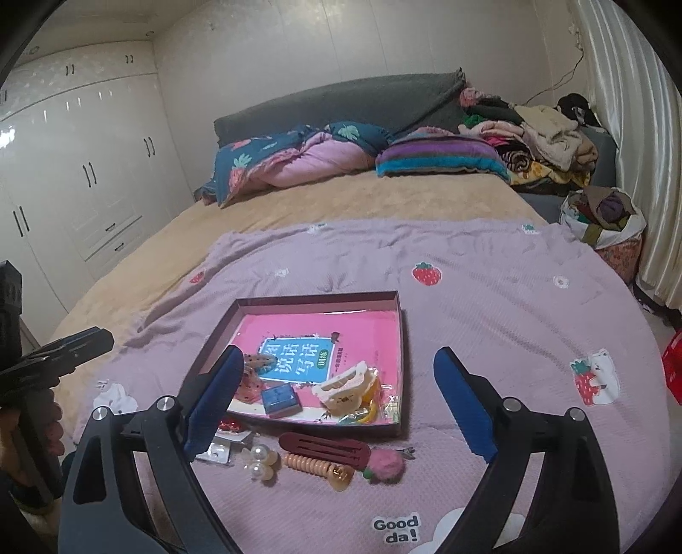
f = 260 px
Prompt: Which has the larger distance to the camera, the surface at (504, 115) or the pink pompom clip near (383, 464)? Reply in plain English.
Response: The more distant is the surface at (504, 115).

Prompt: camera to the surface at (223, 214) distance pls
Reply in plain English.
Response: It's roughly 1.2 m from the lens.

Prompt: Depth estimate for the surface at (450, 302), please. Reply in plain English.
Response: Close to 0.4 m.

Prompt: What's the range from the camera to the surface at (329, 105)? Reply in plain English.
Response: Roughly 1.7 m from the viewpoint.

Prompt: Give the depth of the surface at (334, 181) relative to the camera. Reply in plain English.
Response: Roughly 1.2 m.

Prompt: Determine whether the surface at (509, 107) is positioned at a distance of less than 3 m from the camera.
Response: yes

